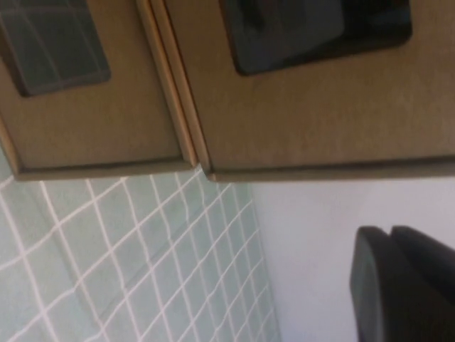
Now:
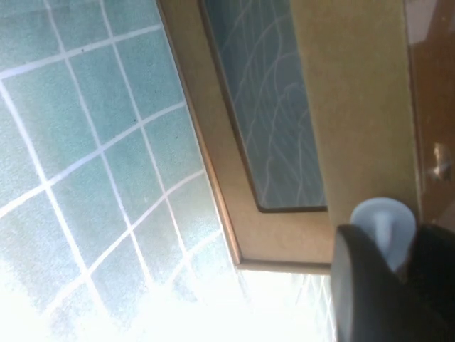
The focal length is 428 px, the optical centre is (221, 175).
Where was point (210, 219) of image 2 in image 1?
out of view
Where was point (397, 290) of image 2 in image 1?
on the gripper
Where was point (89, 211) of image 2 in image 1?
out of view
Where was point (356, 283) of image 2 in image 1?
on the gripper
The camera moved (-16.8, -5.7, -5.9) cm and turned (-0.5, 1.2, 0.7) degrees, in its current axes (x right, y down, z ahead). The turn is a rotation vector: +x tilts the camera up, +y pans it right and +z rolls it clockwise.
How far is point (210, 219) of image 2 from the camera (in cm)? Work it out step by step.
Match in image 1: out of view, so can't triangulate
Estimated depth ~ 28.5 cm
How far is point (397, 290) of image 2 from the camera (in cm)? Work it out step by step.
Match in image 1: it moves with the camera, so can't triangulate
Estimated depth ~ 7.8 cm
